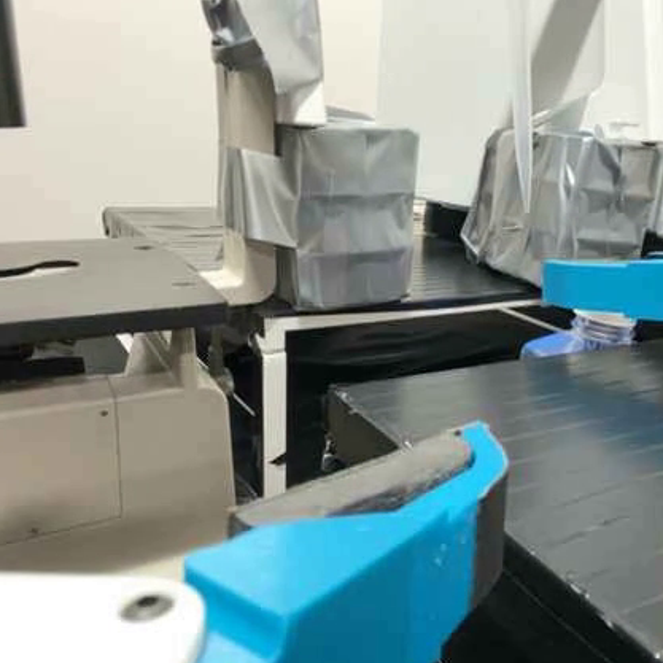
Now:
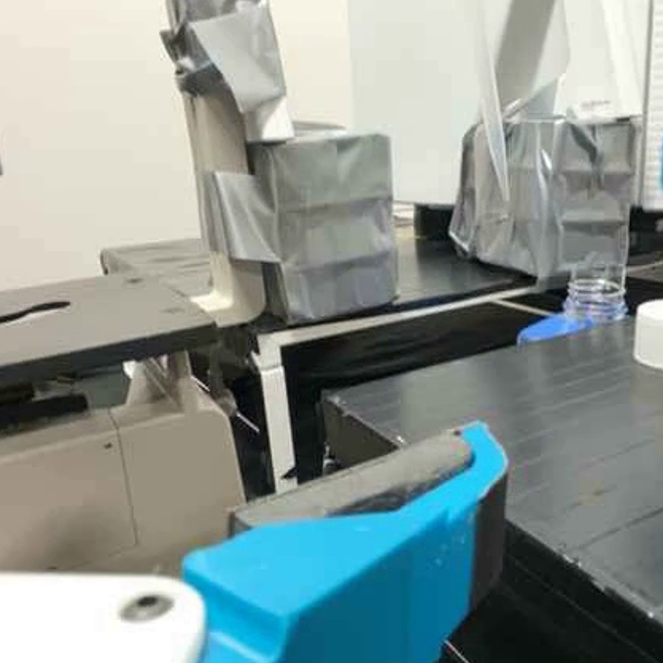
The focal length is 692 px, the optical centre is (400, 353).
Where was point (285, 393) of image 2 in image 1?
[284, 379]
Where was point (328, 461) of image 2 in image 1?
[328, 456]
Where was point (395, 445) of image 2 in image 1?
[396, 446]
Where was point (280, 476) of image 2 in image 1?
[270, 461]
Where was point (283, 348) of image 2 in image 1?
[288, 334]
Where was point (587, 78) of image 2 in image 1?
[618, 98]
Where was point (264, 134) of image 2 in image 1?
[297, 117]
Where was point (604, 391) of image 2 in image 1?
[612, 417]
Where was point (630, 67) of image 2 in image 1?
[662, 92]
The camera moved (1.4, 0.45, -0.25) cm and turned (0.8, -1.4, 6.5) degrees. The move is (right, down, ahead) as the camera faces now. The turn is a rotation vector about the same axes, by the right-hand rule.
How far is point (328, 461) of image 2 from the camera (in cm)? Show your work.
In image 1: (328, 456)
Lens distortion: small
Without the rotation = (328, 456) rotated by (-0.8, 1.4, -6.5) degrees = (358, 472)
Parallax in x = 358 − 328 = 30 px
Pixels from centre = 358 − 400 = -42 px
Depth = (focal length × move right − pixels from centre × move ahead) / parallax = (692 × 1.4 − (-42) × (-0.25)) / 30 = (968.8 − 10.5) / 30 = 958.3 / 30 = 31.9 cm
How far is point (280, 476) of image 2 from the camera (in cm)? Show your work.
In image 1: (270, 461)
Lens distortion: small
Without the rotation = (270, 461) rotated by (-0.8, 1.4, -6.5) degrees = (301, 483)
Parallax in x = 301 − 280 = 21 px
Pixels from centre = 301 − 400 = -99 px
Depth = (focal length × move right − pixels from centre × move ahead) / parallax = (692 × 1.4 − (-99) × (-0.25)) / 21 = (968.8 − 24.75) / 21 = 944.05 / 21 = 45.0 cm
